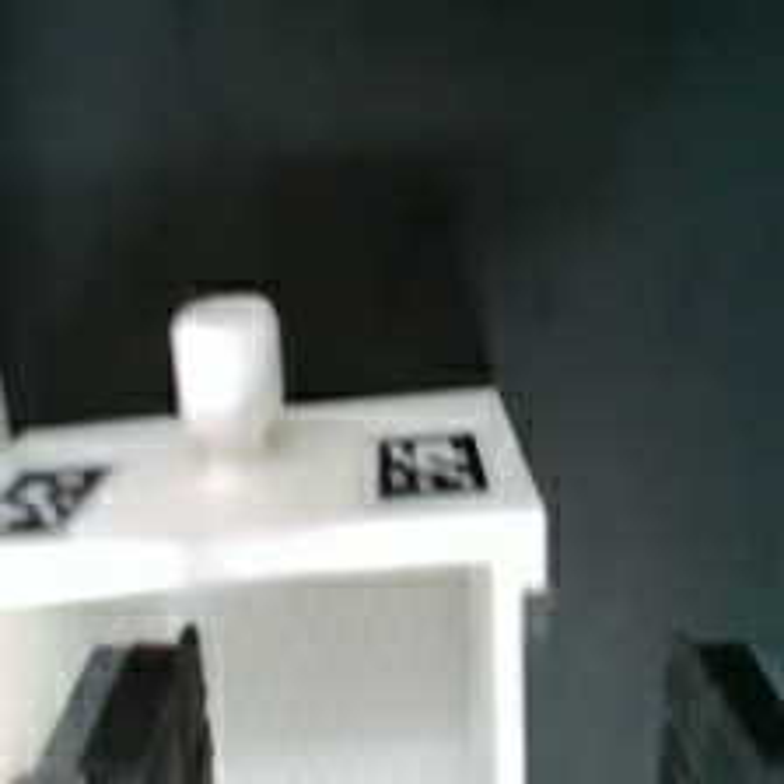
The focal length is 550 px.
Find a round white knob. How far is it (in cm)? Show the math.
Pixel: (229, 362)
Opposite edges: (178, 377), (282, 366)
Size in pixels = √((282 - 178)² + (377 - 366)²) = 105 px
Actual size ≈ 1.9 cm
Depth = focal length × actual size / size in pixels = 550 × 1.9 / 105 = 10.0 cm
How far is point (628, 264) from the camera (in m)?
0.13
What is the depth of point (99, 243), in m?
0.13
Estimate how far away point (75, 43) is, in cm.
12.0
